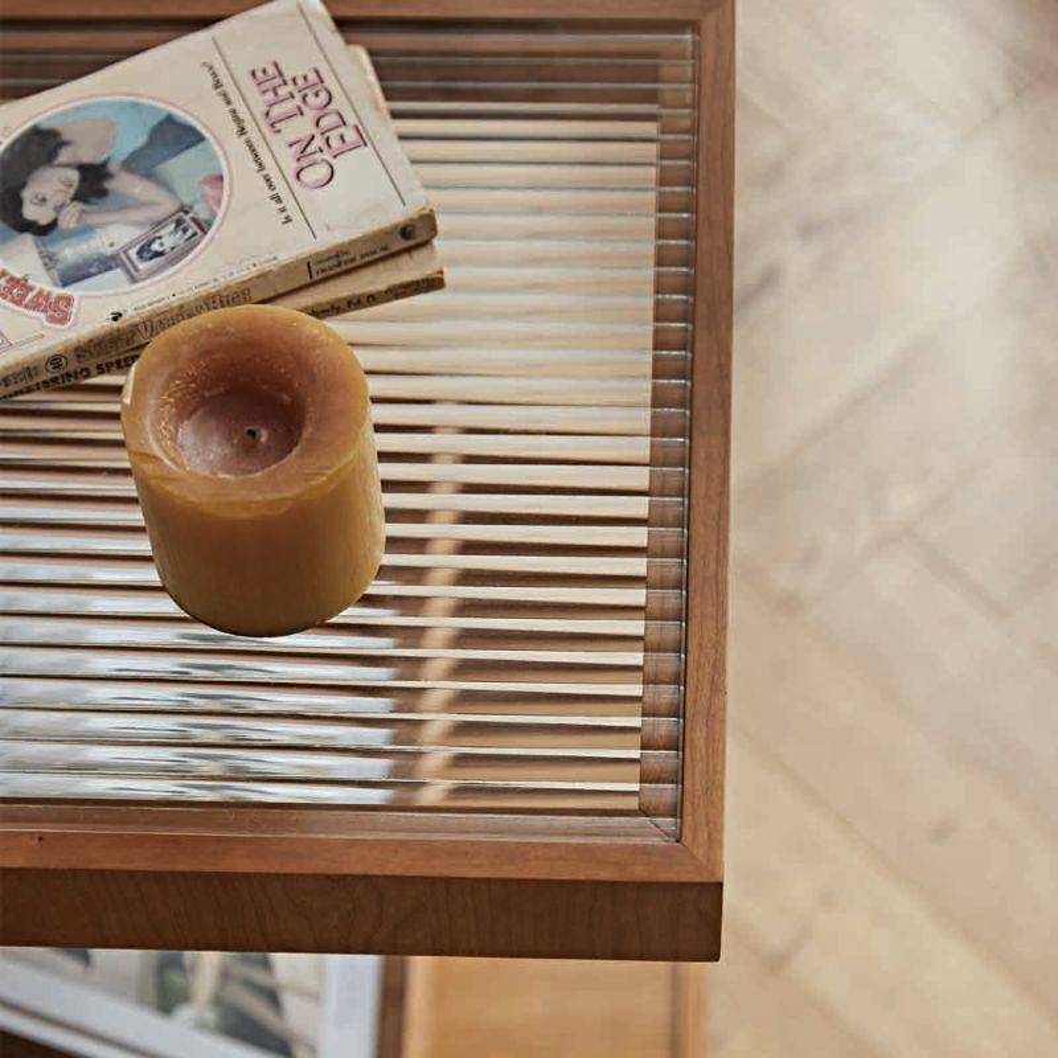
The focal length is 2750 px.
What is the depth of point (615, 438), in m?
0.949
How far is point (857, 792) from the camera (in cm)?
124.1
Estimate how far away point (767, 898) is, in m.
1.215
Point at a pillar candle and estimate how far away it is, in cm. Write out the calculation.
Location: (257, 470)
Edges: (225, 308), (286, 634)
Span in the image = sqrt((286 - 225)^2 + (634 - 308)^2) = 332 px
Physical span ≈ 10.3 cm
Depth = focal length * physical span / span in the image = 2750 * 10.3 / 332 = 85.3 cm
